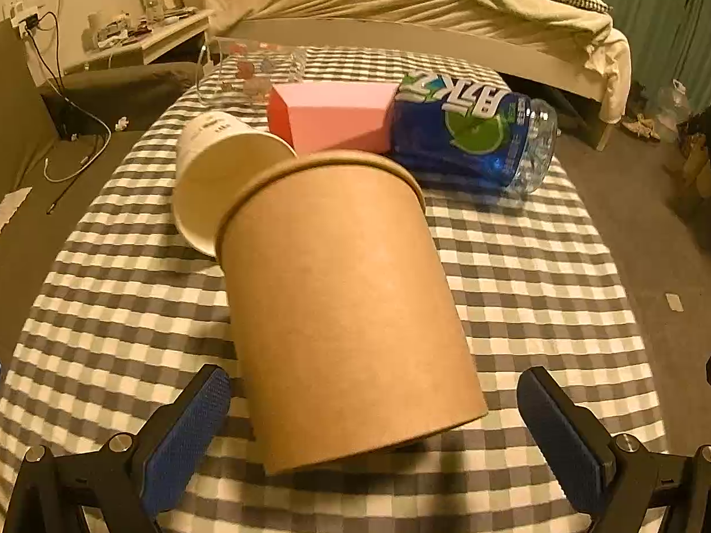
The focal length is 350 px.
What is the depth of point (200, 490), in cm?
11.1
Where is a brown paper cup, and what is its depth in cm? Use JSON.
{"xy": [341, 311], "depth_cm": 9.1}
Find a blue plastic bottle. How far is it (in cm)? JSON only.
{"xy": [472, 135], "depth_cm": 20.7}
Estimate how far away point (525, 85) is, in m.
1.517
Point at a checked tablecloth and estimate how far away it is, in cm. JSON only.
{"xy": [529, 277], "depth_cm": 19.5}
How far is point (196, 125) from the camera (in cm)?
17.9
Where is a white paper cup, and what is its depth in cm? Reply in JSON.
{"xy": [220, 186], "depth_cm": 15.9}
